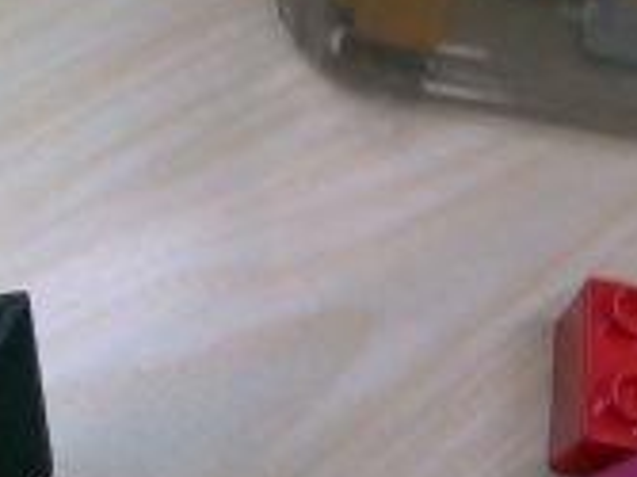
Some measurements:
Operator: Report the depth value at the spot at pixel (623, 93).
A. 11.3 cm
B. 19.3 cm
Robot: B.
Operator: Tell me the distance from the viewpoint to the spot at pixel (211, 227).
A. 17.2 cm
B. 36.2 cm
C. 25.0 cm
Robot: A.
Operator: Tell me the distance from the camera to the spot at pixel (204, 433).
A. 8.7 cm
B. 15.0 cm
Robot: B.
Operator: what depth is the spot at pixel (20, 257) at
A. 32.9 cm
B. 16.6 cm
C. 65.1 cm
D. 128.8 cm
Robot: B.
